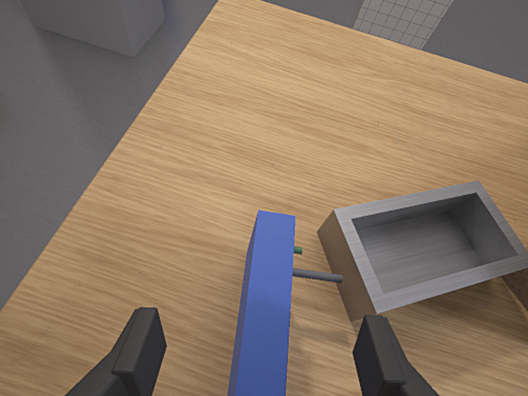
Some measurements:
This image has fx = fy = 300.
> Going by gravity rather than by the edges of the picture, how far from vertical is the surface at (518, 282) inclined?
roughly 0 degrees
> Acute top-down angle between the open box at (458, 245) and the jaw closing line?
roughly 17 degrees
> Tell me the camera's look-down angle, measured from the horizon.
roughly 60 degrees
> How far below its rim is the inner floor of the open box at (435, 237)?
roughly 0.03 m
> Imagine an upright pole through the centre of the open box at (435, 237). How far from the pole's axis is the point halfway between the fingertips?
roughly 0.13 m
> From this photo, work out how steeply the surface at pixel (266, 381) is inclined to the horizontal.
roughly 0 degrees
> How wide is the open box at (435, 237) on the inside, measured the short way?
roughly 0.05 m
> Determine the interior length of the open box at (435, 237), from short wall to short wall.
roughly 0.10 m
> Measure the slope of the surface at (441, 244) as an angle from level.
roughly 0 degrees
